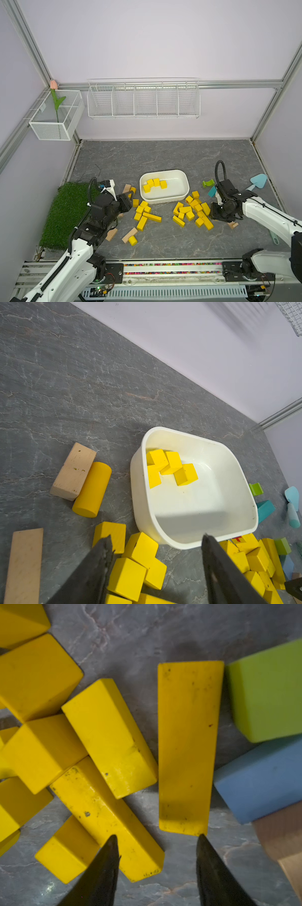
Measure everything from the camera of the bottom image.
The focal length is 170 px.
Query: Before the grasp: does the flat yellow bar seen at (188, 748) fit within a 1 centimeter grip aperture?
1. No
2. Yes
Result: 1
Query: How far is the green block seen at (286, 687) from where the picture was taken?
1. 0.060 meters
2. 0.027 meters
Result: 1
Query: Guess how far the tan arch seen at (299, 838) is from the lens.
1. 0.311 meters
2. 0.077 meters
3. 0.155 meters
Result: 2
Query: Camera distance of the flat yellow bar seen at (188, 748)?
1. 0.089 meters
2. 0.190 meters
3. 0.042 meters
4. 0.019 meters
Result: 1
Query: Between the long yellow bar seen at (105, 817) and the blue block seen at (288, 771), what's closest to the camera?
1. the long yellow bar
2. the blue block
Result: 2
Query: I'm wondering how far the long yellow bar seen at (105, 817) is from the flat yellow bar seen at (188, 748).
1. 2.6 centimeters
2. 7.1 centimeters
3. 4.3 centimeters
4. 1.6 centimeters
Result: 2
